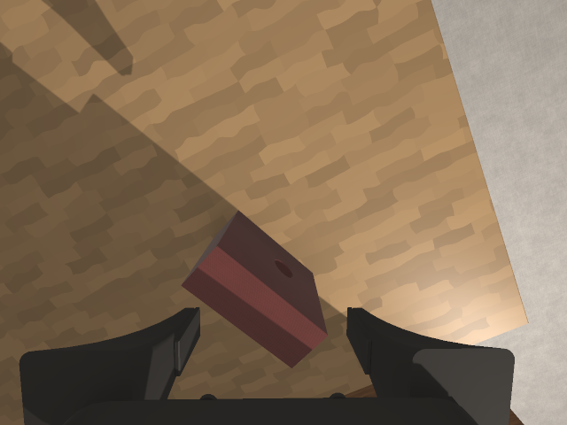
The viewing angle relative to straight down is 15 degrees.
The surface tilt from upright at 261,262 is 0 degrees.
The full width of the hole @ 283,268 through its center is 0.8 inches.
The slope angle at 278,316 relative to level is 0 degrees.
